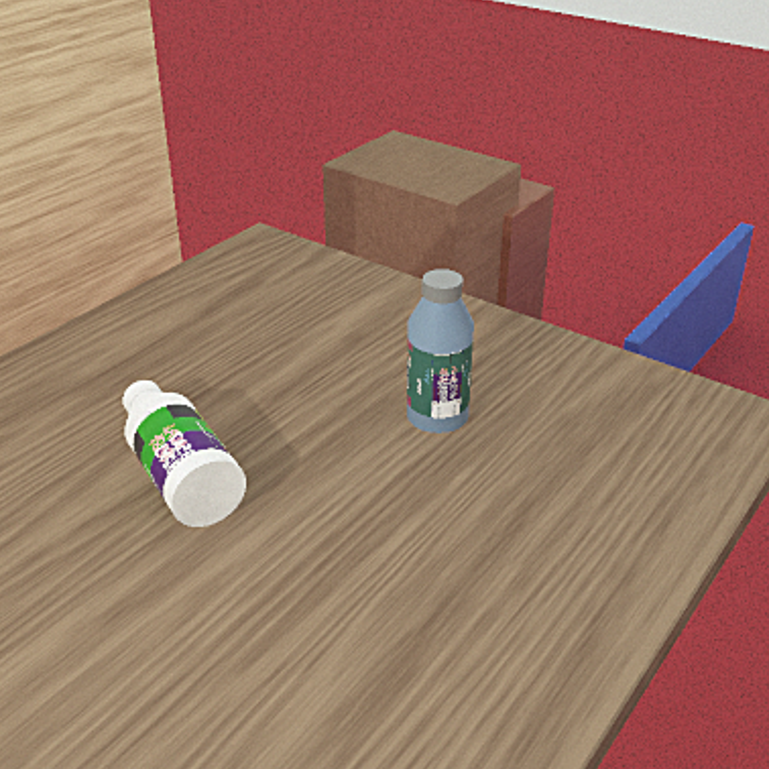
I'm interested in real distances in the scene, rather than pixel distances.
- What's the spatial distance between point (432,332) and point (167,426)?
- 20.5 cm
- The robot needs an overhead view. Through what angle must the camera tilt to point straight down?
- 55°
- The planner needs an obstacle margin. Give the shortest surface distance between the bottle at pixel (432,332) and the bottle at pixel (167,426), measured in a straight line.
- 15.5 cm
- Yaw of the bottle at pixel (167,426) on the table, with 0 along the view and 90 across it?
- 31°
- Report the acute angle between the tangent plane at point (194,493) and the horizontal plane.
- 90°
